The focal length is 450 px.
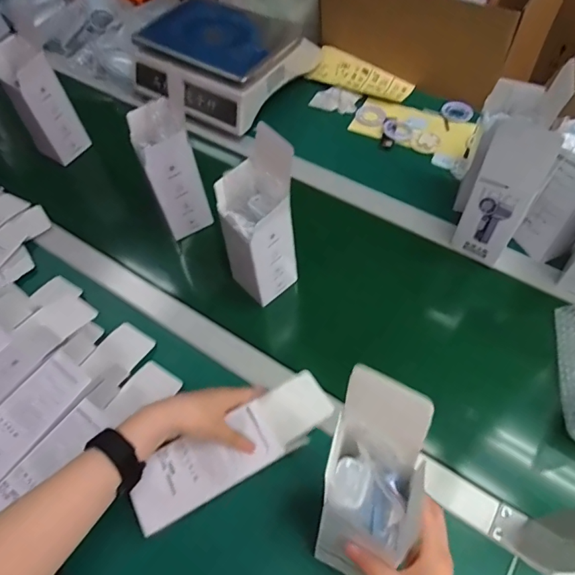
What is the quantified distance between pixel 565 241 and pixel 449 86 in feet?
1.342

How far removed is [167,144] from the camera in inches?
23.75

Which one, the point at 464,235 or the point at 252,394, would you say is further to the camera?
the point at 464,235

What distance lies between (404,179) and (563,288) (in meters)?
0.306

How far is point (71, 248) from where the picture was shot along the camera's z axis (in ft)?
2.570

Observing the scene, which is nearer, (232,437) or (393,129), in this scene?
(232,437)

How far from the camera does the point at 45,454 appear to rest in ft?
1.702

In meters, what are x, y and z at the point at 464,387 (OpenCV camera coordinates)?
(0.382, 0.215, 0.977)

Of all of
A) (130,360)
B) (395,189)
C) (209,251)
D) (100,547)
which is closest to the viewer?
(100,547)

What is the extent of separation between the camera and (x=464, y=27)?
844mm

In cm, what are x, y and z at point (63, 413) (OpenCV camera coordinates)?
(-25.7, 14.5, 51.9)

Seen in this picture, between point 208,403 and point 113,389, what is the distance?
7.43 inches

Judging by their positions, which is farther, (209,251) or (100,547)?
(209,251)

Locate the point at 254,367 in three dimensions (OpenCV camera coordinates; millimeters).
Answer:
(-68, 165, 934)

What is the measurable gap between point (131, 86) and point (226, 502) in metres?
0.811

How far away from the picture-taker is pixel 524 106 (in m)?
0.606

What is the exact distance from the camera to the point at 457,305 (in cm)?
82.8

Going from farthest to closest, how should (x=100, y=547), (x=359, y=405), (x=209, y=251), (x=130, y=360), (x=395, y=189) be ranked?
(x=209, y=251)
(x=395, y=189)
(x=130, y=360)
(x=100, y=547)
(x=359, y=405)

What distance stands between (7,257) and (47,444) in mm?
347

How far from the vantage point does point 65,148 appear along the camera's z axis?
2.698ft

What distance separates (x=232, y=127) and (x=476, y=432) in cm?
85.3

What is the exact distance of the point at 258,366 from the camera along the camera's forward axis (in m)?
0.936

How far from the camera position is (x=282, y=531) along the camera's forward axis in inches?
20.77
